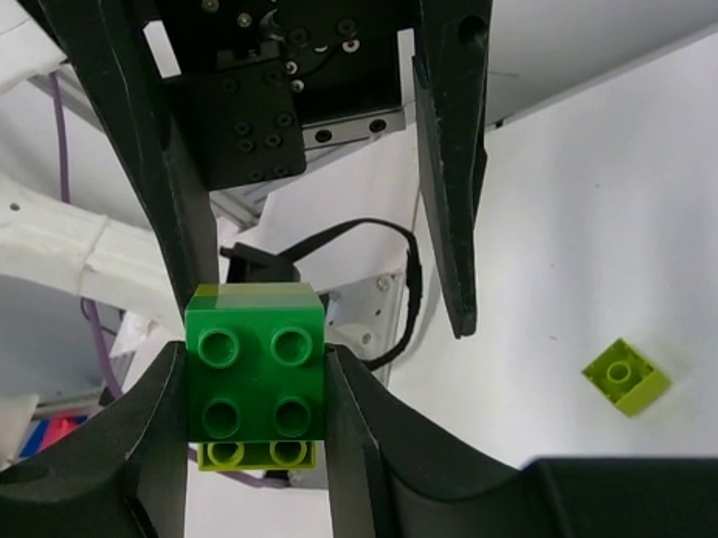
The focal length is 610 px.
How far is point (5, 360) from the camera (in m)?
1.889
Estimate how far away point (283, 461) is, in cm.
14.1
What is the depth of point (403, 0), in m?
0.177
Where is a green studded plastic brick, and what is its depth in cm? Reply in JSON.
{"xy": [255, 346], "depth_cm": 13.5}
